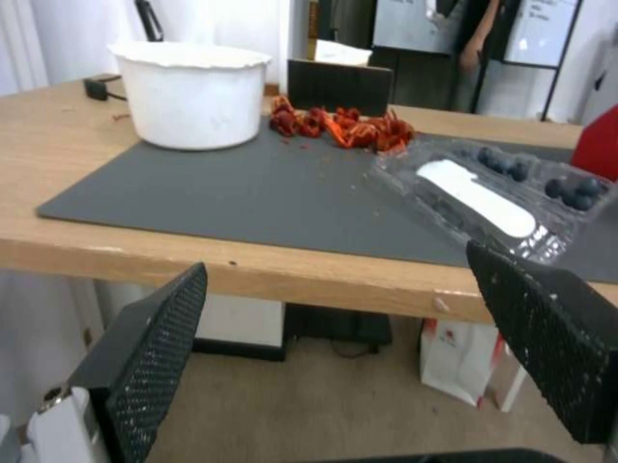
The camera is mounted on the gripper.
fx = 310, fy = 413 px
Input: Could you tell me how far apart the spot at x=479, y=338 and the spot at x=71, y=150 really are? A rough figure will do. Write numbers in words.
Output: one hundred thirteen centimetres
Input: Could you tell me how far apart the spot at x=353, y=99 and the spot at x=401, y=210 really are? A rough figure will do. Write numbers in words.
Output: forty centimetres
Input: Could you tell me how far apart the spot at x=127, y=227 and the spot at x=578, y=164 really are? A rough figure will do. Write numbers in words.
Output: sixty-four centimetres
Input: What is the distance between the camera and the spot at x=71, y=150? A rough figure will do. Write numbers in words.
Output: forty-one centimetres
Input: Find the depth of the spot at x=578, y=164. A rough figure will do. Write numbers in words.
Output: fifty centimetres
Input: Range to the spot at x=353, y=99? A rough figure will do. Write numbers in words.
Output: seventy centimetres
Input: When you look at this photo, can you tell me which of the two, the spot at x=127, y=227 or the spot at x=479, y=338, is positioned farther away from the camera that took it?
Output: the spot at x=479, y=338
